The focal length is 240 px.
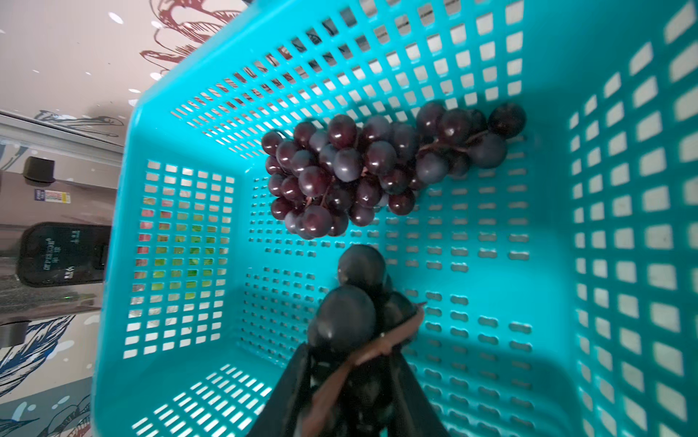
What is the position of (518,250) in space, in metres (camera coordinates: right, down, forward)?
(0.096, 0.018, 0.137)

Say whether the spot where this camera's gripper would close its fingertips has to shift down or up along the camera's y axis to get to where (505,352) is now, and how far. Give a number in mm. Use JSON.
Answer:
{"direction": "down", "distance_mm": 20}

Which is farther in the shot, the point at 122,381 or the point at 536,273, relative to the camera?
the point at 122,381

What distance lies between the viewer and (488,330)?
0.462 ft

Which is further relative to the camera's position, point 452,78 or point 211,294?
point 211,294

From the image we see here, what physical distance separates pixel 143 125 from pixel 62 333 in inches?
22.62

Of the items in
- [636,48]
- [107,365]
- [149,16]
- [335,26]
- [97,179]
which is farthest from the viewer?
[97,179]

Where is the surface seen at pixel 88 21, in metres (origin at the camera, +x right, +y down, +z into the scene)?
(-0.262, -0.183, 0.247)

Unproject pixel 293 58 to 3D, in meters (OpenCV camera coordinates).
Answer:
(-0.030, -0.083, 0.138)

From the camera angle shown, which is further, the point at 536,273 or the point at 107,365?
the point at 107,365

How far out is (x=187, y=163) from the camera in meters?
0.247

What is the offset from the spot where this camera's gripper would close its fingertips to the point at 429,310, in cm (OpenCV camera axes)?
(5.4, 0.7, 6.6)

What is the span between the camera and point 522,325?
13.2 centimetres

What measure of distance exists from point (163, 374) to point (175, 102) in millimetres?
226

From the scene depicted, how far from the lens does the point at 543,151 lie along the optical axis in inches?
5.20

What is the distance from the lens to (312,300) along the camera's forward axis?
215 millimetres

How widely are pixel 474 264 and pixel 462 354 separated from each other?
5.1cm

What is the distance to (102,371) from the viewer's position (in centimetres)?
20.2

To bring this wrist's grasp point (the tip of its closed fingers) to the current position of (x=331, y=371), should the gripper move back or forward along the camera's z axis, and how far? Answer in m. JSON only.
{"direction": "back", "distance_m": 0.024}

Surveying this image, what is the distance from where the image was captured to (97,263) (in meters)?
0.332

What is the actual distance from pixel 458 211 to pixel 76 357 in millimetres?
787

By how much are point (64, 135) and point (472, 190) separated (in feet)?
2.368

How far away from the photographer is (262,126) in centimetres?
20.5

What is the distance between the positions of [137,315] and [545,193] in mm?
322

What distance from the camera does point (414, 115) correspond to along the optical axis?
0.161 metres

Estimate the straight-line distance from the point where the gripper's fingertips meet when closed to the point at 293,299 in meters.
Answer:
0.143

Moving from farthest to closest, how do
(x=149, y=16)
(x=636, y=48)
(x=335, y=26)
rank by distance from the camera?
(x=149, y=16) → (x=335, y=26) → (x=636, y=48)
